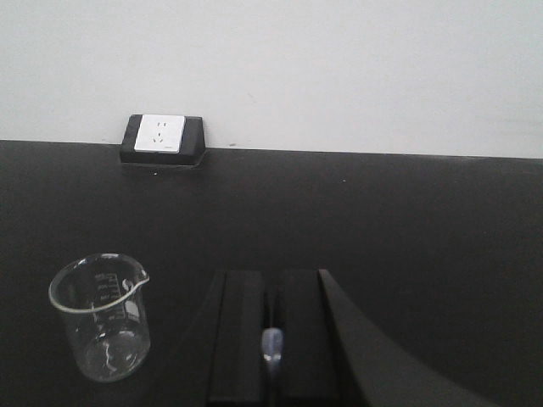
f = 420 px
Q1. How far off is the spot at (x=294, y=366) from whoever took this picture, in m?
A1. It's roughly 0.082 m from the lens.

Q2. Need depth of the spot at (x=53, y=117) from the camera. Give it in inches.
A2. Roughly 34.4 in from the viewpoint.

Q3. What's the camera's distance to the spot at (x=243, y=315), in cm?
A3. Around 9.6 cm.

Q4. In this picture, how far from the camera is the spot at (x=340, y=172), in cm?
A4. Looks like 77.0 cm.

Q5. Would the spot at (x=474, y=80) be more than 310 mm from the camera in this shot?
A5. Yes

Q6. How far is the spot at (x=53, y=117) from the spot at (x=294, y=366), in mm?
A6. Somewhere around 934 mm.

